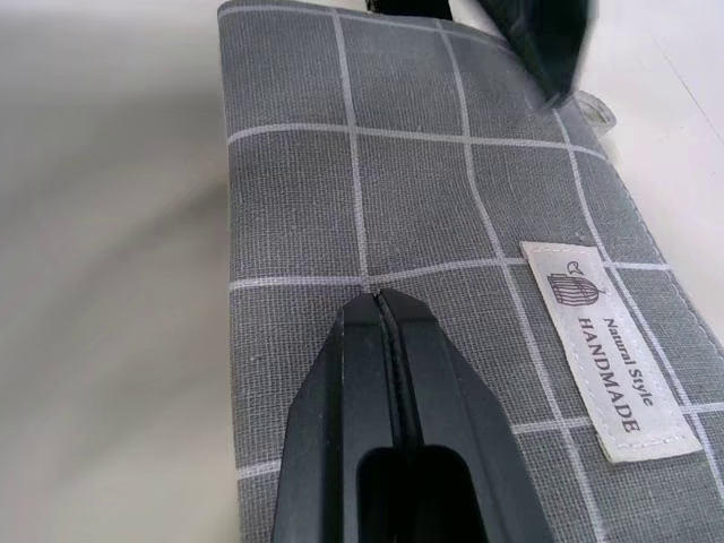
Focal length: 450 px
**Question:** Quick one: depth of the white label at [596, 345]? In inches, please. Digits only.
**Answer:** 4.1

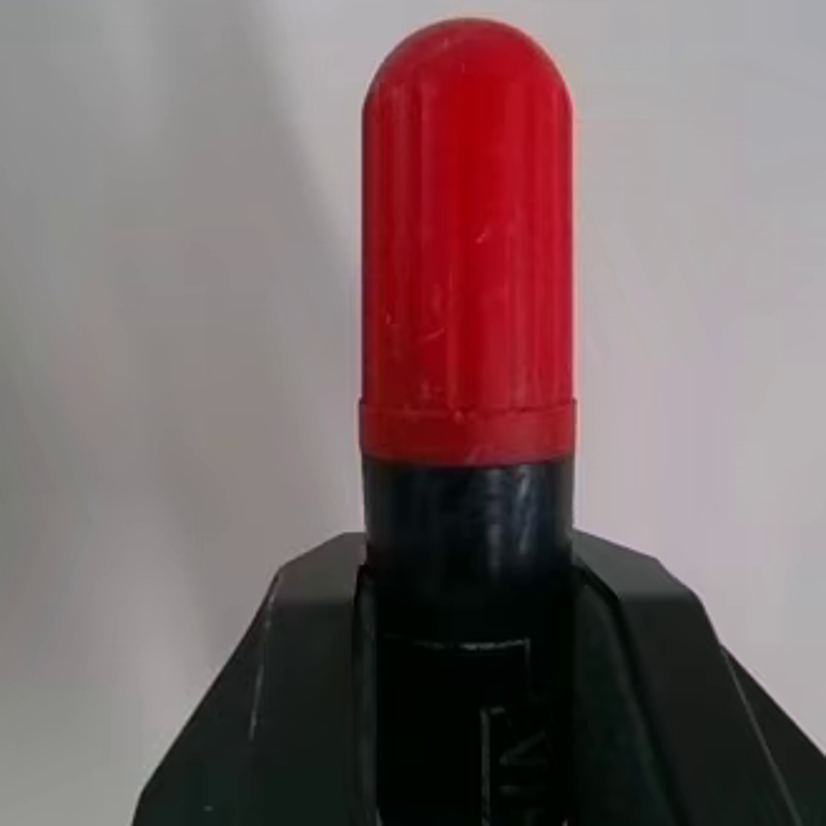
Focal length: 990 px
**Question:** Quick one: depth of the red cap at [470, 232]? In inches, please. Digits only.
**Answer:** 2.9

